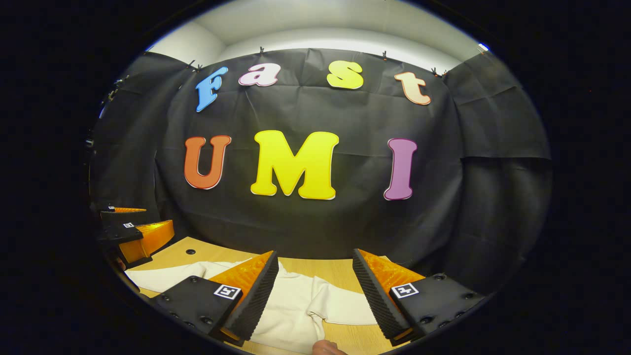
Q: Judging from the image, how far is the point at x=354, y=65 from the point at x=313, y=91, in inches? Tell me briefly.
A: As the crow flies, the point at x=354, y=65 to the point at x=313, y=91 is 15.0 in.
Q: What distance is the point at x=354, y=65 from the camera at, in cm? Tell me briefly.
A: Looking through the camera, the point at x=354, y=65 is about 70.0 cm away.
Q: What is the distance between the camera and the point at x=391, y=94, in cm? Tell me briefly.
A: In this image, the depth of the point at x=391, y=94 is roughly 69.3 cm.
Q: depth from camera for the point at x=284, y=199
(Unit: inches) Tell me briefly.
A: The point at x=284, y=199 lies at roughly 25.9 in from the camera.
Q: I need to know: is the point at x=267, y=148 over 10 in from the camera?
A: yep
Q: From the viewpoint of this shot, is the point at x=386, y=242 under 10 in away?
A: nope
